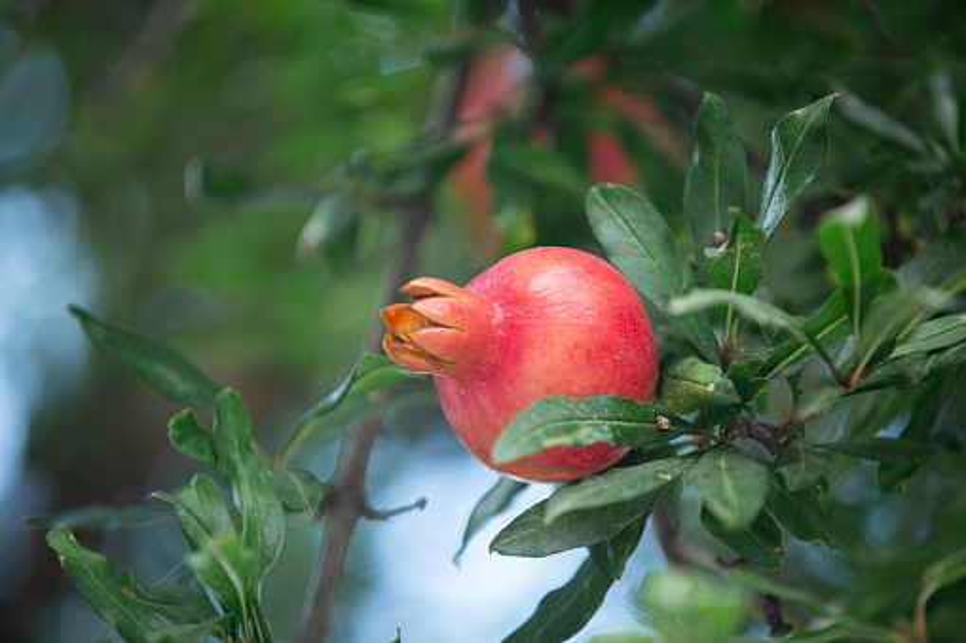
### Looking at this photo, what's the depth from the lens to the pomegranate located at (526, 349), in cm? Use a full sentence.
The distance between the lens and the pomegranate located at (526, 349) is 40.2 cm.

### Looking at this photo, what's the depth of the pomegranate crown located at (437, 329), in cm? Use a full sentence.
The distance between the lens and the pomegranate crown located at (437, 329) is 40.2 cm.

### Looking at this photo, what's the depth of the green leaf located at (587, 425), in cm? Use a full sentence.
The distance between the lens and the green leaf located at (587, 425) is 37.5 cm.

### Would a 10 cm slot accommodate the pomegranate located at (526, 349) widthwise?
yes

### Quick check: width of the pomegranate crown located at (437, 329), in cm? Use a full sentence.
A grasp on the pomegranate crown located at (437, 329) requires a jaw opening of about 3.3 cm.

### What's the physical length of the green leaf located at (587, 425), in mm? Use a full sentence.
The longest visible dimension of the green leaf located at (587, 425) is 64 mm.

